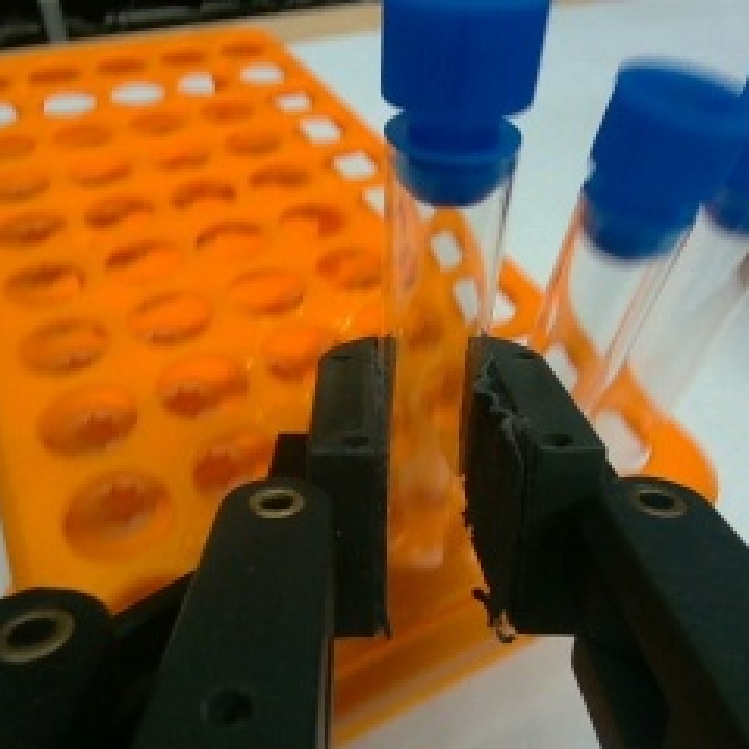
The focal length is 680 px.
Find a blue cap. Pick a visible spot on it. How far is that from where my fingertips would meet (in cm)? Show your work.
Where the fingertips would meet: pixel (419, 420), depth ~ 11.4 cm
Blue cap: pixel (675, 123), depth ~ 7.1 cm
Ahead = object depth - fingertip depth = 7.1 - 11.4 = -4.3 cm
Right of the fingertips ~ 2.3 cm
Down from the fingertips ~ -3.4 cm
Distance = sqrt(ahead**2 + right**2 + down**2) = sqrt((-4.3)**2 + 2.3**2 + (-3.4)**2) = 5.9 cm
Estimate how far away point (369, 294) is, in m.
0.162
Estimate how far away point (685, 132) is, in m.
0.071
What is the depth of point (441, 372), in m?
0.078
